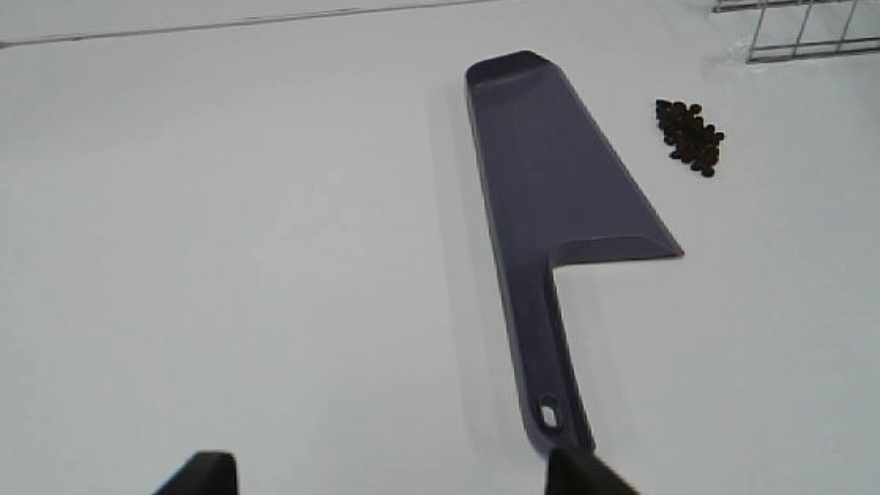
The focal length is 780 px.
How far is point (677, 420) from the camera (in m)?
0.416
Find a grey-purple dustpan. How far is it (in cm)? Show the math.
Position in the image: (557, 178)
Edge pixels: (497, 262), (668, 232)
Size in pixels = √((668 − 497)² + (262 − 232)²) = 174 px
Physical size ≈ 11.2 cm
Depth = focal length × physical size / size in pixels = 780 × 11.2 / 174 = 50.2 cm
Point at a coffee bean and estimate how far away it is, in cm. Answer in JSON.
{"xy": [691, 134], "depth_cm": 54.1}
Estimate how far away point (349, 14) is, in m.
0.673
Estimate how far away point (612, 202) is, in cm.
51.3
